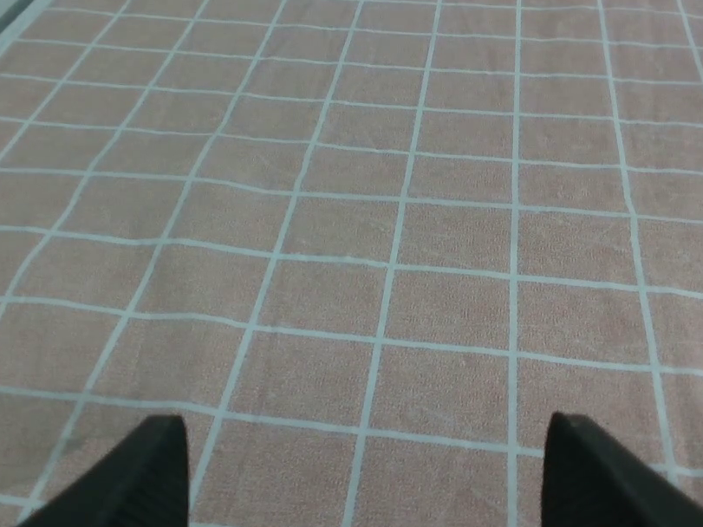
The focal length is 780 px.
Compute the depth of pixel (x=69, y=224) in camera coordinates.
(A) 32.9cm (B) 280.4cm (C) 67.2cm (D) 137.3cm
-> (A) 32.9cm
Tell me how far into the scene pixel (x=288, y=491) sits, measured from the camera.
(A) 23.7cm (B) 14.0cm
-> (A) 23.7cm
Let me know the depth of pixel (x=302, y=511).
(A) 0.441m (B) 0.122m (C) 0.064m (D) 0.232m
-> (D) 0.232m
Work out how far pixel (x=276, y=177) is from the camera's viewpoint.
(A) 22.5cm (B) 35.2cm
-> (B) 35.2cm
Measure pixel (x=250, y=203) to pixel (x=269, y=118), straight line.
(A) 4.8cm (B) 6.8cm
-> (B) 6.8cm
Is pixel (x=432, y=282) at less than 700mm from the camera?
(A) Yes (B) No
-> (A) Yes
